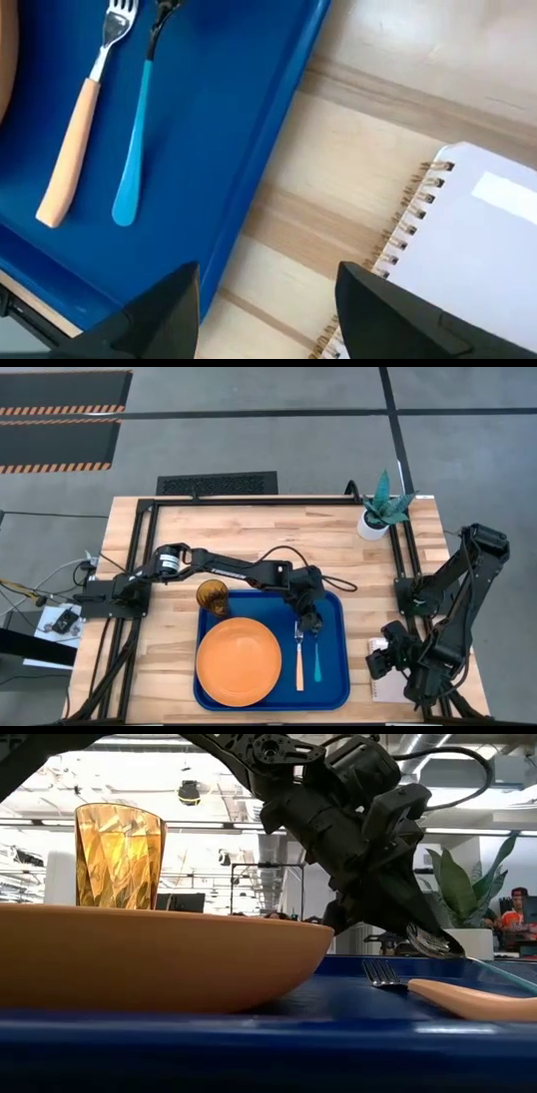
For the arm to point straight at the spiral notepad at pixel (488, 293), its up/down shift in the gripper's own frame is 46 mm down.
The spiral notepad at pixel (488, 293) sits 188 mm from the camera.
Measured sideways from the fingers, the position of the spiral notepad at pixel (488, 293) is 116 mm to the right.
